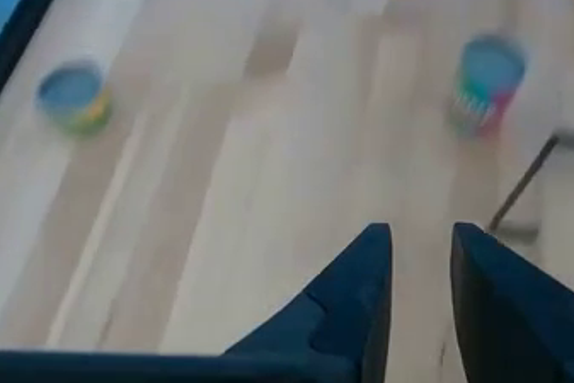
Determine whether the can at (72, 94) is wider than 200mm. no
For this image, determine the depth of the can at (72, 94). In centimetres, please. 54.5
